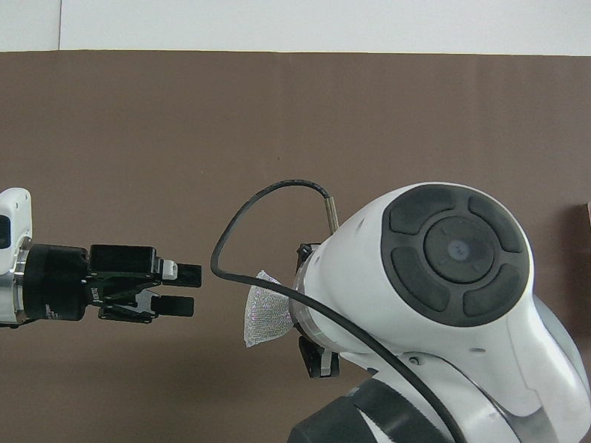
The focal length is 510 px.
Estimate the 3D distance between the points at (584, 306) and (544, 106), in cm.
34.8
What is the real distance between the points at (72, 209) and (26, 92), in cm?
22.4
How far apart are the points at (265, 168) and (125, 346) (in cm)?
38.0
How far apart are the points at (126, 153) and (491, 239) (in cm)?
76.2
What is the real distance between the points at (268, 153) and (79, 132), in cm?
32.8
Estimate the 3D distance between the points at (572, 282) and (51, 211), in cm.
88.0
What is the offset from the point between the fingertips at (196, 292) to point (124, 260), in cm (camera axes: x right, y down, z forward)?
-5.3, -3.3, -7.8
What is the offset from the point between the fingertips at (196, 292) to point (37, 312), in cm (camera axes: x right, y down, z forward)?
-14.3, 1.6, -5.4
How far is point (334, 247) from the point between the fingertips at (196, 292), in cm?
28.5
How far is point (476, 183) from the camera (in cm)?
87.7
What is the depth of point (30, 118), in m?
0.882
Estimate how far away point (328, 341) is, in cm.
35.4
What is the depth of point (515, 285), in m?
0.227
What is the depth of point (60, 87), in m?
0.886
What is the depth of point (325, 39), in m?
0.909
